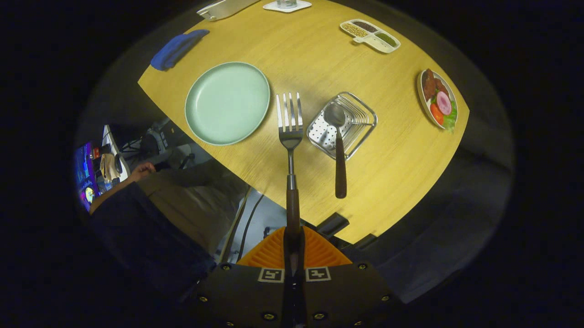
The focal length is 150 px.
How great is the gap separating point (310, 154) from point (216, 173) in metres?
0.45

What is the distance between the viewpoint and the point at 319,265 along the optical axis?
0.251ft

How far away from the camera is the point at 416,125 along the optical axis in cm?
27.3

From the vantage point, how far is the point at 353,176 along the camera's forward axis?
13.06 inches

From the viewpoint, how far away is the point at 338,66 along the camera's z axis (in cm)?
24.0

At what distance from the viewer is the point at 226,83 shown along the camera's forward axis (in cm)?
25.1

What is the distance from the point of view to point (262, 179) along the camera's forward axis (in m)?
0.34

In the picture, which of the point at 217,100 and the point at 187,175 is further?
the point at 187,175

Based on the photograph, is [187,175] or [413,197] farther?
[187,175]

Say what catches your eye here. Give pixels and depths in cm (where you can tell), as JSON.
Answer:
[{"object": "spoon", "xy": [338, 146]}, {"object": "wire cutlery holder", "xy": [342, 125]}, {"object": "coaster", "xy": [298, 7]}, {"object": "pale green plate", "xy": [226, 103], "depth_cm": 27.1}, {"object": "blue cloth", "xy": [178, 48]}, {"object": "fork", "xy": [289, 132]}]

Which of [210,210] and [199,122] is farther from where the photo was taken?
[210,210]

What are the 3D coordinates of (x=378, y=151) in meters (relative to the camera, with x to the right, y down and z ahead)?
(0.189, -0.050, 0.306)

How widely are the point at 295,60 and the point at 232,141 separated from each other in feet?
0.81

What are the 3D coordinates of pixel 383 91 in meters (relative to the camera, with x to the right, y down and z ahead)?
(0.200, -0.208, 0.254)

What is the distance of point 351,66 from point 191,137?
1.394ft

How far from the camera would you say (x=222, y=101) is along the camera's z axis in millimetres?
269

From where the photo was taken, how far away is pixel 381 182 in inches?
13.02

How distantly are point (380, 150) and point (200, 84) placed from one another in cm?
46.1
